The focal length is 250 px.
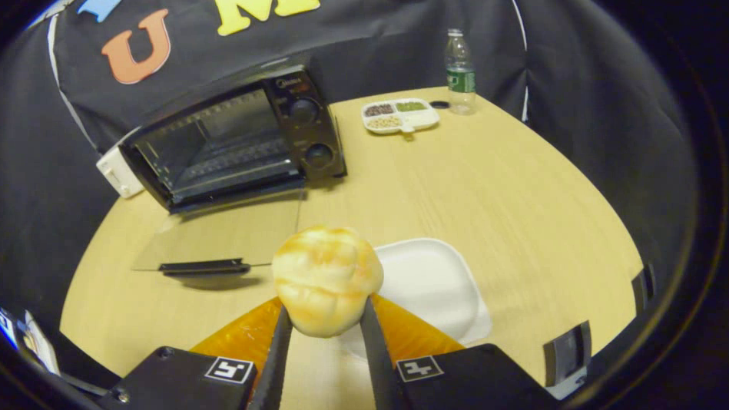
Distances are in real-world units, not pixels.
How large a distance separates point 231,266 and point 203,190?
200 mm

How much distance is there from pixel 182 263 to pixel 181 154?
0.29 m

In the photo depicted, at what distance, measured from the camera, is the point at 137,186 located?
44.5cm

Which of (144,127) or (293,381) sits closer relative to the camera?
(293,381)

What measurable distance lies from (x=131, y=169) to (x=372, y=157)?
0.41 meters

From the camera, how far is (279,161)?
0.34 meters

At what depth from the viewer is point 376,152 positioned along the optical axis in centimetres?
41.3

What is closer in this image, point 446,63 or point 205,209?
point 205,209

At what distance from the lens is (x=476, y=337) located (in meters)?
0.18

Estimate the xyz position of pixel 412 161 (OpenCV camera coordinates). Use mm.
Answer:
(78, -77, 381)

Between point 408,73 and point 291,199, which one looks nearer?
point 291,199

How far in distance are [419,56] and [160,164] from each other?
0.81 metres

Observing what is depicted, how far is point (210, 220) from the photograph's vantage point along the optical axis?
1.143ft

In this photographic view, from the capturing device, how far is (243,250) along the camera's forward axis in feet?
0.97

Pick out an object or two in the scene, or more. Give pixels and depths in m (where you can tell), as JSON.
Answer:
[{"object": "plastic bottle", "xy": [460, 71], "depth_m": 0.398}, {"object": "dark handle", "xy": [205, 267], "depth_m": 0.220}, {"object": "black electric oven", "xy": [237, 141]}, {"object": "divided snack dish", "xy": [401, 114], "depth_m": 0.469}, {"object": "white plate", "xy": [433, 285], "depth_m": 0.231}, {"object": "round golden bun", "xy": [326, 279], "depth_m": 0.126}]

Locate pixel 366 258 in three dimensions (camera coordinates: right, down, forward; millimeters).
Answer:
(2, 36, 144)

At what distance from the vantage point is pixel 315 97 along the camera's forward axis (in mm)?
262

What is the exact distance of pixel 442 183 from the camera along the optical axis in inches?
13.28
